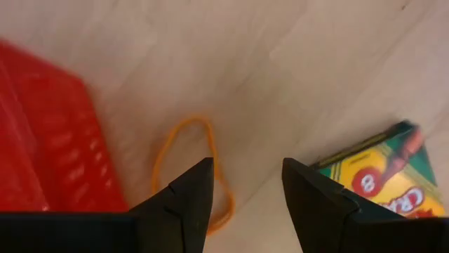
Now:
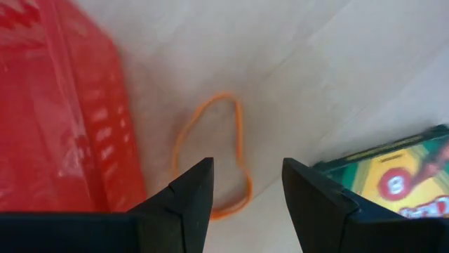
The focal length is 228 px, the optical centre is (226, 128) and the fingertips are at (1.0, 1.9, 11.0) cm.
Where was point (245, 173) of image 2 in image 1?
[225, 190]
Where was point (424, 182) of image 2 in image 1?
[393, 177]
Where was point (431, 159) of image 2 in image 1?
[397, 155]
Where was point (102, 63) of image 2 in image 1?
[69, 103]
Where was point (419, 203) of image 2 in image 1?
[392, 197]
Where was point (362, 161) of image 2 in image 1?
[333, 165]
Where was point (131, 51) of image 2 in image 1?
[101, 86]
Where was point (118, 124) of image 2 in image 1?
[92, 158]
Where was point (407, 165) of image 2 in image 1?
[375, 164]
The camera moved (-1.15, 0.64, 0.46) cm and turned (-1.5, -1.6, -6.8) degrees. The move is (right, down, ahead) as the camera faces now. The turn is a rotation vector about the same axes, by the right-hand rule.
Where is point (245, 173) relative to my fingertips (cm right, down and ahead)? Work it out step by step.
Match in image 1: (225, 190)
Lens distortion: small
Corrected for the turn = (225, 190) rotated by (1.5, 1.6, 6.8) degrees = (224, 183)
Shift in x = 224 - 245 = -21 px
Pixels from centre = 224 - 226 = -2 px
Depth = (focal length * move right - pixels from centre * move ahead) / shift = (228 * (-1.15) - (-2) * 0.46) / (-21) = (-262.2 - (-0.92)) / (-21) = -261.28 / (-21) = 12.4 cm
Right of the camera = (x - centre x) * depth / focal length = (245 - 226) * 12.4 / 228 = 1.0 cm
Down from the camera = (y - centre y) * depth / focal length = (173 - 128) * 12.4 / 228 = 2.4 cm
From the fingertips = (right, down, depth) - fingertips = (1.0, 2.4, 12.4) - (1.0, 1.9, 11.0) = (0.0, 0.5, 1.4) cm
If I closed now, would that point be between the fingertips? maybe
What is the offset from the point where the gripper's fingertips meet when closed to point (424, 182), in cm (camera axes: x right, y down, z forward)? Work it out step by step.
Match in image 1: (393, 177)
Lens distortion: small
Corrected for the turn = (393, 177) rotated by (1.5, 1.6, 6.8) degrees = (395, 192)
Shift in x = 395 - 424 = -29 px
Pixels from centre = 395 - 226 = 169 px
Depth = (focal length * move right - pixels from centre * move ahead) / shift = (228 * (-1.15) - 169 * 0.46) / (-29) = (-262.2 - 77.74) / (-29) = -339.94 / (-29) = 11.7 cm
Right of the camera = (x - centre x) * depth / focal length = (424 - 226) * 11.7 / 228 = 10.2 cm
Down from the camera = (y - centre y) * depth / focal length = (182 - 128) * 11.7 / 228 = 2.8 cm
From the fingertips = (right, down, depth) - fingertips = (10.2, 2.8, 11.7) - (1.0, 1.9, 11.0) = (9.2, 0.9, 0.7) cm
If I closed now, would that point be between the fingertips? no
